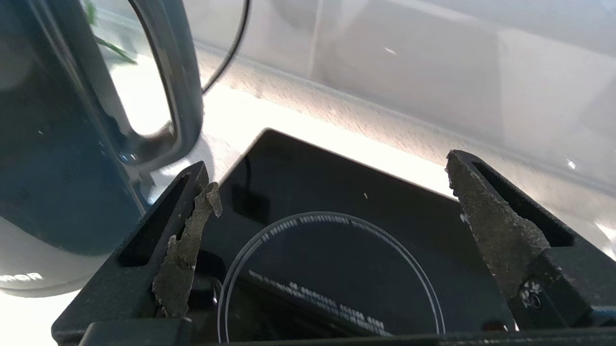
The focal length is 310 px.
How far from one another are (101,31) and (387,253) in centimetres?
48.7

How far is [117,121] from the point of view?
0.706 ft

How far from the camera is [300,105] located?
40.9 cm

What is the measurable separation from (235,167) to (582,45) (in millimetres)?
347

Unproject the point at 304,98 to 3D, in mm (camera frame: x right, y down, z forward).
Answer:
(-5, -100, 405)

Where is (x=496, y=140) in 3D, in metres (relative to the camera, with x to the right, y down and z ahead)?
(0.222, -0.042, 0.366)

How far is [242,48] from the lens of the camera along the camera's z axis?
40.3 centimetres

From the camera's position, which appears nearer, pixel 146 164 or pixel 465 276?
pixel 146 164

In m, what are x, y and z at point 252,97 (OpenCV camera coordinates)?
(-0.076, -0.107, 0.427)

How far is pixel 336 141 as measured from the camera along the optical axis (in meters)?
0.40

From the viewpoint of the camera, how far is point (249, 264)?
268 mm

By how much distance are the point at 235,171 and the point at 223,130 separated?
0.225ft

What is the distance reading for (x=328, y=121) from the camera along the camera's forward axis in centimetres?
40.8

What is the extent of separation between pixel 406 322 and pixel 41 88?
0.963ft

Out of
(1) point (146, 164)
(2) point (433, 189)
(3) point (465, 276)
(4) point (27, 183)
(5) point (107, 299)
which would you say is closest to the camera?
(5) point (107, 299)

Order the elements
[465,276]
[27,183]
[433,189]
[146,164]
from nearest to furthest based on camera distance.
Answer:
[27,183], [146,164], [465,276], [433,189]

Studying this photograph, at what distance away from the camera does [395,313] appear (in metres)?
0.26

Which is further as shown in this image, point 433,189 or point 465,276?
point 433,189

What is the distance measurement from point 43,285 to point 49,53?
16.8 centimetres

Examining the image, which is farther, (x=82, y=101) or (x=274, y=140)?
(x=274, y=140)

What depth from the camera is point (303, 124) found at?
406 millimetres

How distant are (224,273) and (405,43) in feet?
0.95

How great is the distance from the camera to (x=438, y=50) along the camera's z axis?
323 millimetres
